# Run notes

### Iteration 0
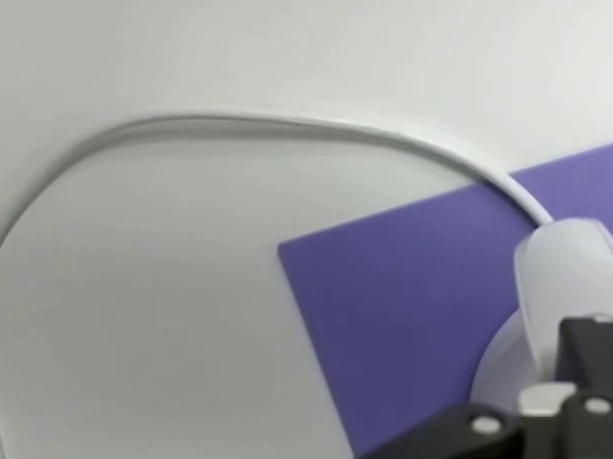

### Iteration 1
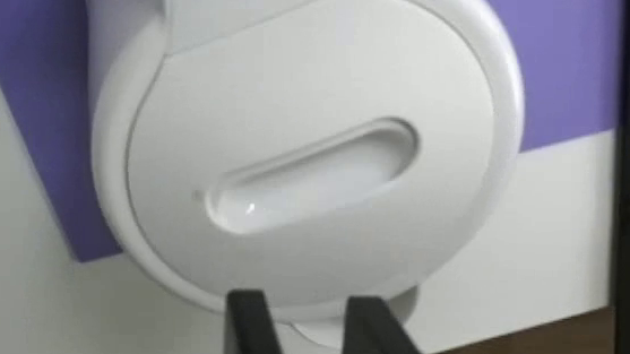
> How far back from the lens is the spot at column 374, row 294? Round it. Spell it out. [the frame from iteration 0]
Thirty-five centimetres.
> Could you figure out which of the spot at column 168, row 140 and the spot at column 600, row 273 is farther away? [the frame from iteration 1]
The spot at column 600, row 273.
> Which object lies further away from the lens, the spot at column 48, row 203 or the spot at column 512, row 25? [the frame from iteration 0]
The spot at column 48, row 203.
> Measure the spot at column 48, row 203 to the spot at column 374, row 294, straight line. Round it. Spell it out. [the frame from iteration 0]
Fifteen centimetres.
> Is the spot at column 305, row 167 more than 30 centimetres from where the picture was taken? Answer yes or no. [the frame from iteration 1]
No.
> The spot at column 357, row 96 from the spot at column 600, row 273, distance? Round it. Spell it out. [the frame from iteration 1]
Thirty-six centimetres.
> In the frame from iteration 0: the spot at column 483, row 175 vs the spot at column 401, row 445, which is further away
The spot at column 483, row 175.
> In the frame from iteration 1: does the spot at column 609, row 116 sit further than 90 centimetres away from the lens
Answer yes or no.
No.
